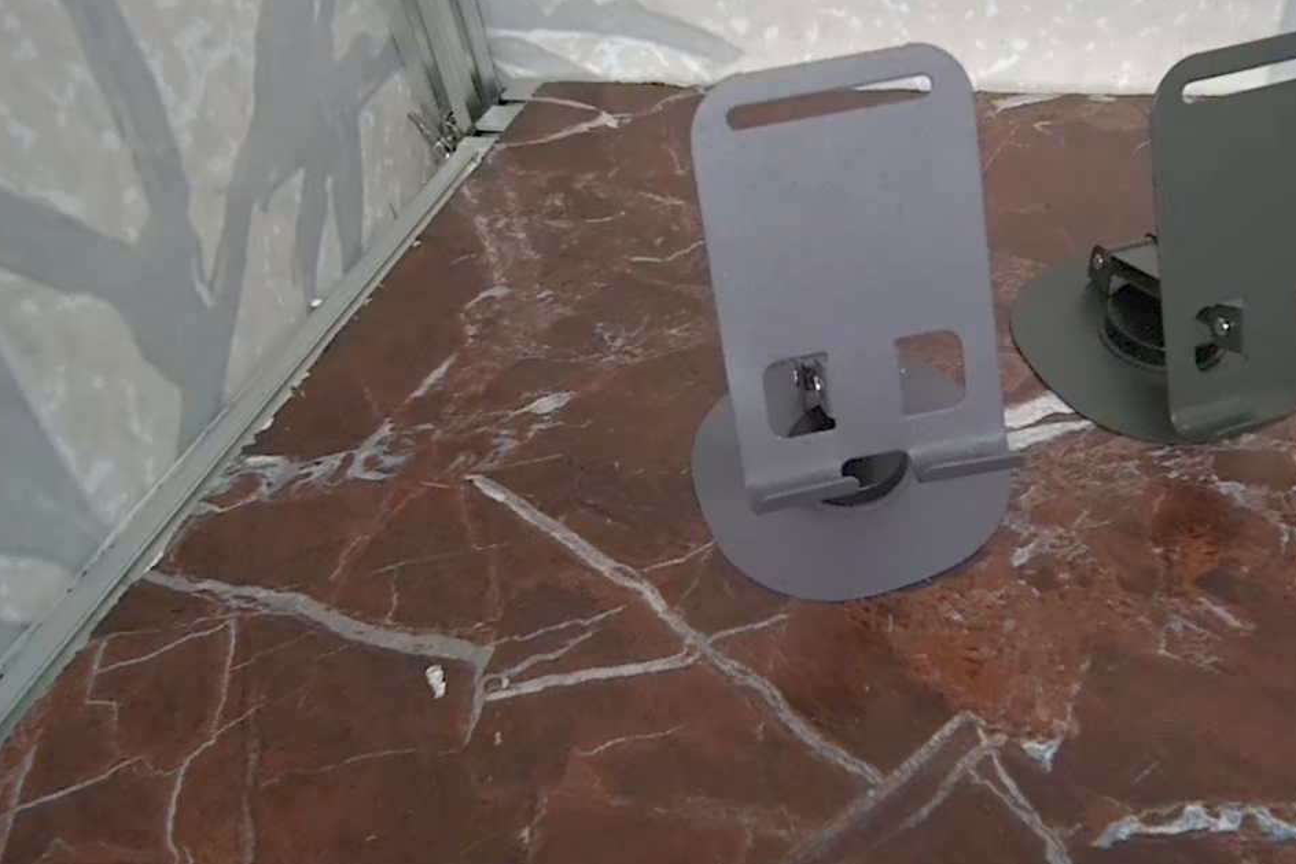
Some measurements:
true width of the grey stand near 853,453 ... 6 centimeters
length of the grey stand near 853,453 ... 11 centimeters
